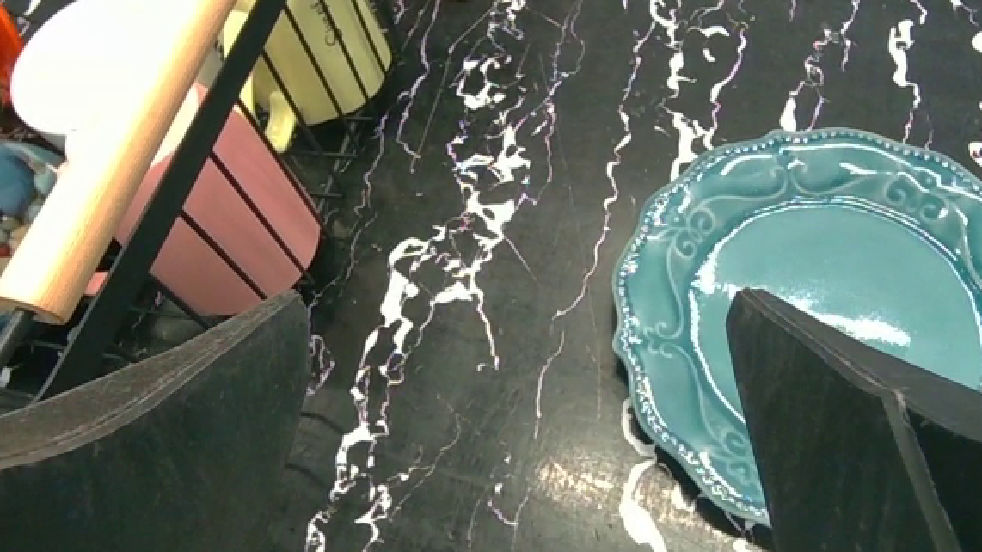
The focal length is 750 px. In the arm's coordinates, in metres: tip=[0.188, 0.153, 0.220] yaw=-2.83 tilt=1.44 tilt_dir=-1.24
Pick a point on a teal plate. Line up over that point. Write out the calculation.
Teal plate: pixel (833, 289)
Going straight down, the gripper lands at: (588, 509)
Error right in the picture ≈ 0.124 m
Error up in the picture ≈ 0.094 m
Picture right, in the arm's axes = (cos(yaw), sin(yaw)) = (cos(-2.83), sin(-2.83)) = (-0.952, -0.307)
Picture up, in the arm's axes = (-sin(yaw), cos(yaw)) = (0.307, -0.952)
Move = error right * picture right + error up * picture up = 0.124 * (-0.952, -0.307) + 0.094 * (0.307, -0.952) = (-0.089, -0.128) m
New position = tip + move = (0.188, 0.153) + (-0.089, -0.128) = (0.099, 0.025) m
Distance to move = sqrt((-0.089)^2 + (-0.128)^2) = 0.156 m
Already lined up (within 0.02 m)? 0.156 >= 0.02, so no
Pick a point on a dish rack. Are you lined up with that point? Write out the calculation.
Dish rack: pixel (171, 49)
Going straight down, the gripper lands at: (588, 509)
Error right in the picture ≈ -0.108 m
Error up in the picture ≈ 0.099 m
Picture right, in the arm's axes = (cos(yaw), sin(yaw)) = (cos(-2.83), sin(-2.83)) = (-0.952, -0.307)
Picture up, in the arm's axes = (-sin(yaw), cos(yaw)) = (0.307, -0.952)
Move = error right * picture right + error up * picture up = -0.108 * (-0.952, -0.307) + 0.099 * (0.307, -0.952) = (0.133, -0.061) m
New position = tip + move = (0.188, 0.153) + (0.133, -0.061) = (0.321, 0.092) m
Distance to move = sqrt(0.133^2 + (-0.061)^2) = 0.146 m
Lined up (within 0.02 m)? 0.146 >= 0.02, so no
